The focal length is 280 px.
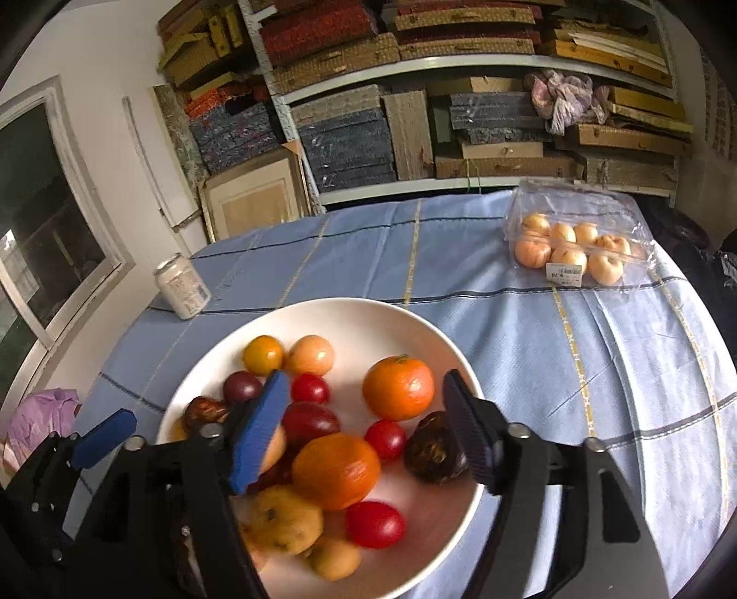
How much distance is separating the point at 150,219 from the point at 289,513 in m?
1.488

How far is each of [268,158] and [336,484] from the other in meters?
1.309

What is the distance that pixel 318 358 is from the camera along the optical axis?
215 millimetres

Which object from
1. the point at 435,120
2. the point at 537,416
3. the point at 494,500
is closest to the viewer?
the point at 494,500

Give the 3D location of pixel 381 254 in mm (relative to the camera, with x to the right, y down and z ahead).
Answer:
(22, -63, 361)

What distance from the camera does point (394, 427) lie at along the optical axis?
15.8 cm

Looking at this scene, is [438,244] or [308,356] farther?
[438,244]

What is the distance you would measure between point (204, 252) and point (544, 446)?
0.662m

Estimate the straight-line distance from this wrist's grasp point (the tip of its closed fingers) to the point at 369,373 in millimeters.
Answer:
50

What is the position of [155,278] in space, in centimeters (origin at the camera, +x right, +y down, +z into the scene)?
(-30.3, -3.6, 32.9)

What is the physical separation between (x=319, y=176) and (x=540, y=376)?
1258 millimetres

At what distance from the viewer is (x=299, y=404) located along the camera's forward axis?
6.68 inches

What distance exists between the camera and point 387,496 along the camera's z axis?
0.478 feet

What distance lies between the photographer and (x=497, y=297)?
251mm

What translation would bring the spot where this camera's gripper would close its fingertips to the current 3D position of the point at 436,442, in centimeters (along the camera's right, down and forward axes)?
(3.8, 3.8, 0.6)

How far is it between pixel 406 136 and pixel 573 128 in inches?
27.25

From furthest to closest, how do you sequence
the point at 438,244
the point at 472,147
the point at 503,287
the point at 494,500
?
the point at 472,147 → the point at 438,244 → the point at 503,287 → the point at 494,500

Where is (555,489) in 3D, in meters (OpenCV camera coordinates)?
(0.120, 0.116, 0.117)

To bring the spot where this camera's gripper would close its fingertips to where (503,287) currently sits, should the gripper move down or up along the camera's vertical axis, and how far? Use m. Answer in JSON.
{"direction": "up", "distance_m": 0.053}

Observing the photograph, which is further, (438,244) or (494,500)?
(438,244)

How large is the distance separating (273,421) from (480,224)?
0.357 metres

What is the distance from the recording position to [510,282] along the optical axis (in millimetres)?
262

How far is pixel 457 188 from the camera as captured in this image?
3.480 ft

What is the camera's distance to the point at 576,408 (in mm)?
151

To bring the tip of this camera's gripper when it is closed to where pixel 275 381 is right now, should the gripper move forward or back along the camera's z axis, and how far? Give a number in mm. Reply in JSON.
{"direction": "back", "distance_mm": 25}

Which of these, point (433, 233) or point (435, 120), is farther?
point (435, 120)

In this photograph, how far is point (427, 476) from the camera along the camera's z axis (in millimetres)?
129
